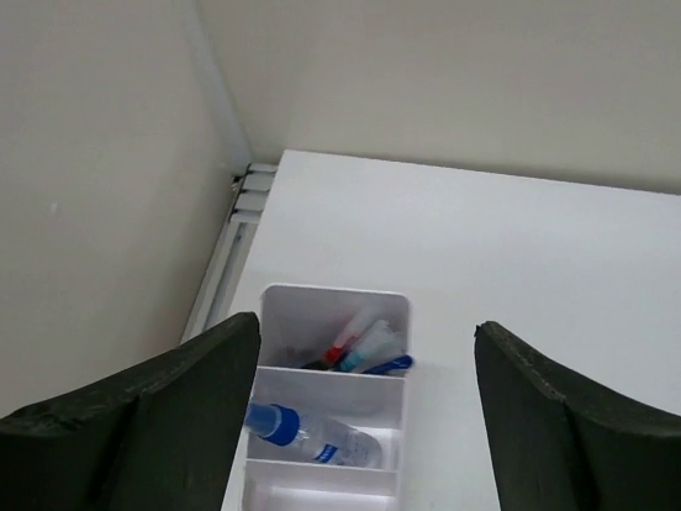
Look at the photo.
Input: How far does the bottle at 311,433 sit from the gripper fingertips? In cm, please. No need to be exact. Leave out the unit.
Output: 18
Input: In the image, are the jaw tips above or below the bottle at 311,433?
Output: above
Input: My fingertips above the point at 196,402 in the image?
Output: yes
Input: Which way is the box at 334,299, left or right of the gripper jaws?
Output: left
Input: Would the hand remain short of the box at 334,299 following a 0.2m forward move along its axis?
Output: no
